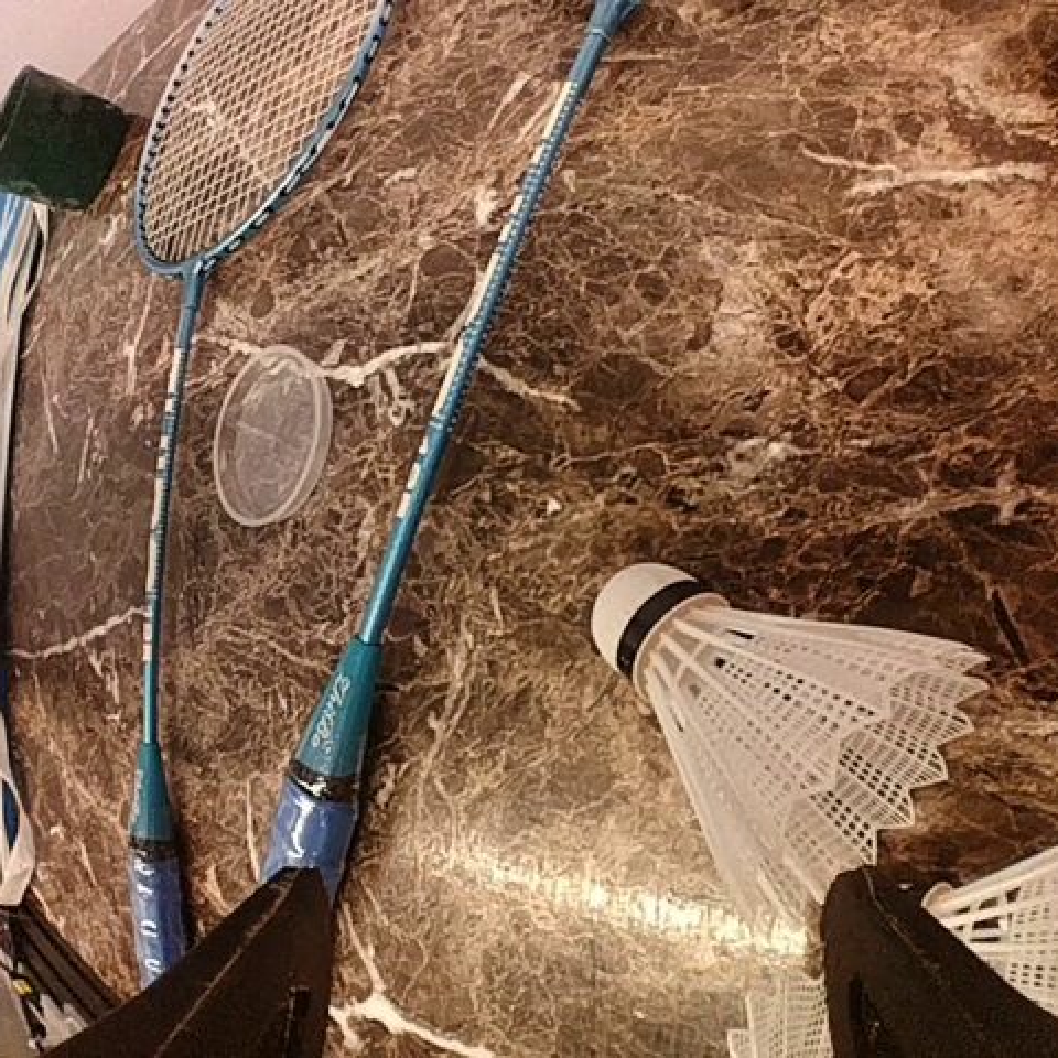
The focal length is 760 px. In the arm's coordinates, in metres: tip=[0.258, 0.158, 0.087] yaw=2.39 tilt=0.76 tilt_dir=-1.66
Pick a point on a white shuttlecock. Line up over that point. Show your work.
White shuttlecock: at (807, 728)
Where the gripper would land: (746, 803)
Gap right in the image ≈ 0.014 m
Gap up in the image ≈ 0.017 m
Image right, in the arm's axes = (cos(yaw), sin(yaw)) = (cos(2.39), sin(2.39)) = (-0.731, 0.683)
Image up, in the arm's axes = (-sin(yaw), cos(yaw)) = (-0.683, -0.731)
Move = gap right × image right + gap up × image up = 0.014 × (-0.731, 0.683) + 0.017 × (-0.683, -0.731) = (-0.022, -0.003) m
Target = tip + move = (0.258, 0.158) + (-0.022, -0.003) = (0.236, 0.155) m
Length of the move = √((-0.022)² + (-0.003)²) = 0.022 m
Already lined up (within 0.02 m)? 0.022 ≥ 0.02, so no
